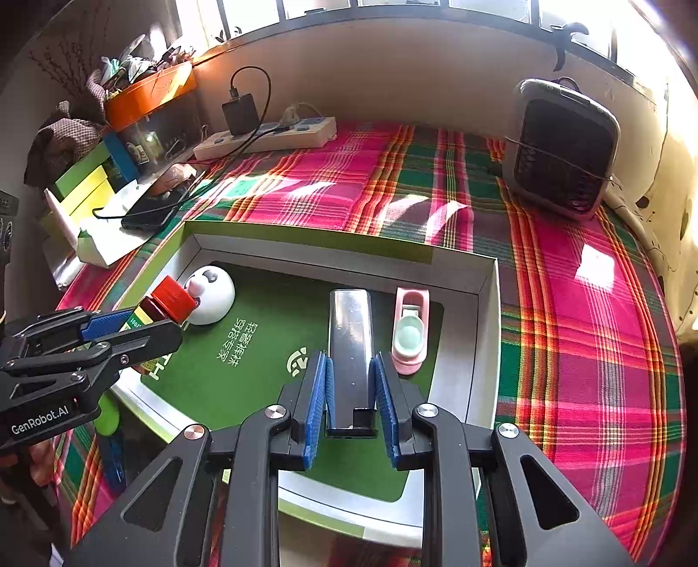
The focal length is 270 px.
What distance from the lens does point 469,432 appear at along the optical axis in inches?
2.76

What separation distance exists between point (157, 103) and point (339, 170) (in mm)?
443

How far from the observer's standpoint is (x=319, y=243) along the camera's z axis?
0.563 ft

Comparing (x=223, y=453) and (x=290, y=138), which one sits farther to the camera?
(x=290, y=138)

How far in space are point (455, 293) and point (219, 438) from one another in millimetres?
152

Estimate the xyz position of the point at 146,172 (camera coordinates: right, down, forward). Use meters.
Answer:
(-0.454, -0.272, 0.434)

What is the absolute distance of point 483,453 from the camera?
62 millimetres

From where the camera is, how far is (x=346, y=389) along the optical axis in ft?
0.37

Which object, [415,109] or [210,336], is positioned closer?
[210,336]

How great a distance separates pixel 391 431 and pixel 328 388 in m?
0.04

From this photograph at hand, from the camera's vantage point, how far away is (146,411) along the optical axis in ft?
0.43

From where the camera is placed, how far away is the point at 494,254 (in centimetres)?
18.6

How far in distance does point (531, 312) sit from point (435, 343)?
7.6 centimetres

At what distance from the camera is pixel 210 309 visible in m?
0.16

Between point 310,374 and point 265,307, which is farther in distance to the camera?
point 265,307

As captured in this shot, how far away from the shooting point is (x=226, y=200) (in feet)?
0.90

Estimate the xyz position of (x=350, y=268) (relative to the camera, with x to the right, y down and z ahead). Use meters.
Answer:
(0.002, -0.016, 0.178)
